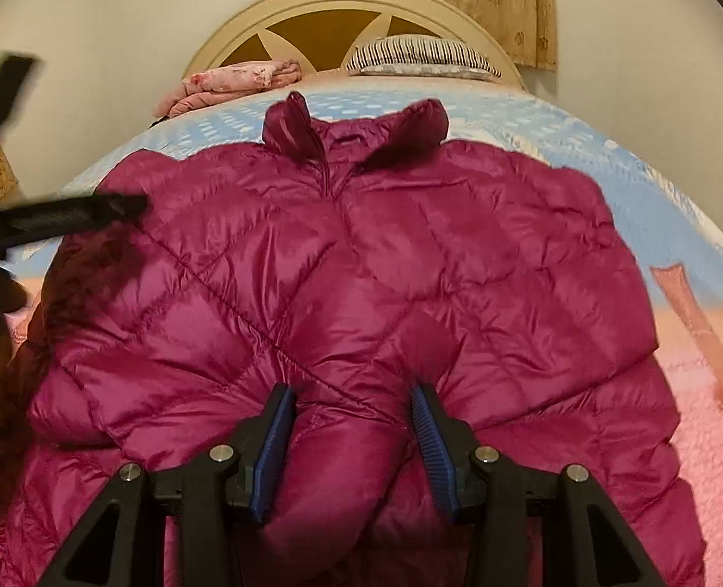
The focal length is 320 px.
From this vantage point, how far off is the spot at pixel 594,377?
10.6 cm
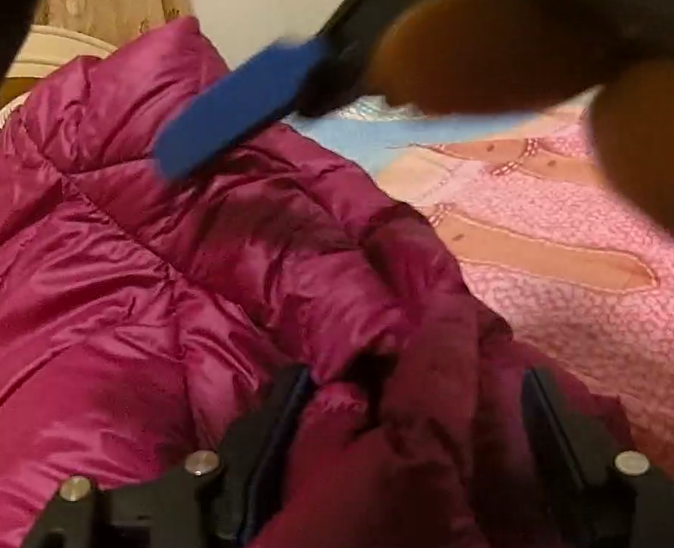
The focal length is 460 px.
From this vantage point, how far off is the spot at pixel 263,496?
7.6 cm
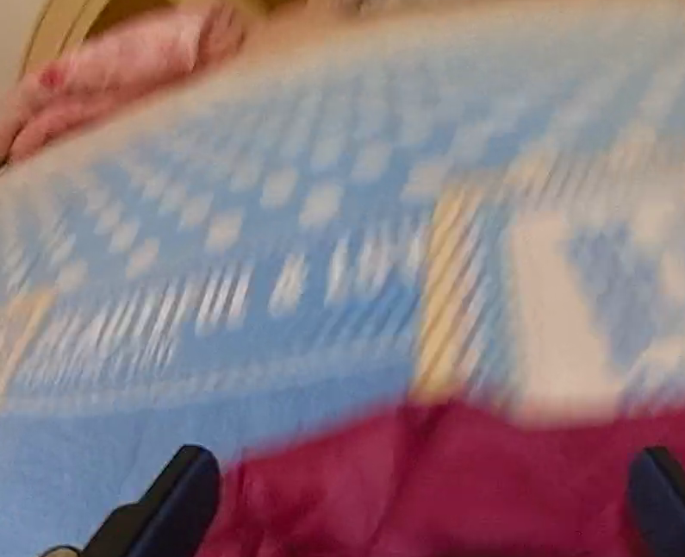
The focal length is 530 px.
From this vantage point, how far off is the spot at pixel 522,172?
32.7 cm
